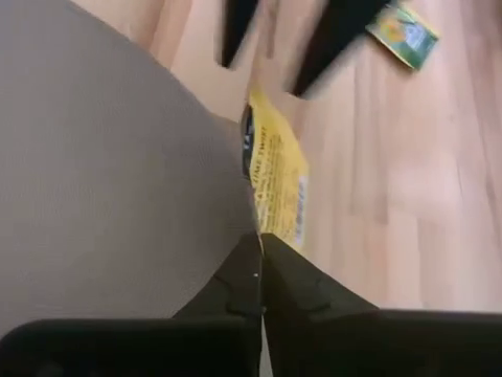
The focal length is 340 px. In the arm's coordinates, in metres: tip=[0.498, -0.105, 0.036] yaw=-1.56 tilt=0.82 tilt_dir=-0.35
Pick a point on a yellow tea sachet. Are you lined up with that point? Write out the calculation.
Yellow tea sachet: pixel (274, 172)
Going straight down, the gripper lands at: (217, 269)
Gap right in the picture: about 0.007 m
Gap up in the picture: about 0.028 m
Picture right, in the arm's axes = (cos(yaw), sin(yaw)) = (cos(-1.56), sin(-1.56)) = (0.011, -1.000)
Picture up, in the arm's axes = (-sin(yaw), cos(yaw)) = (1.000, 0.011)
Move = gap right * picture right + gap up * picture up = 0.007 * (0.011, -1.000) + 0.028 * (1.000, 0.011) = (0.028, -0.007) m
Target = tip + move = (0.498, -0.105) + (0.028, -0.007) = (0.526, -0.112) m
Distance to move = sqrt(0.028^2 + (-0.007)^2) = 0.029 m
Lined up (within 0.02 m)? 0.029 >= 0.02, so no
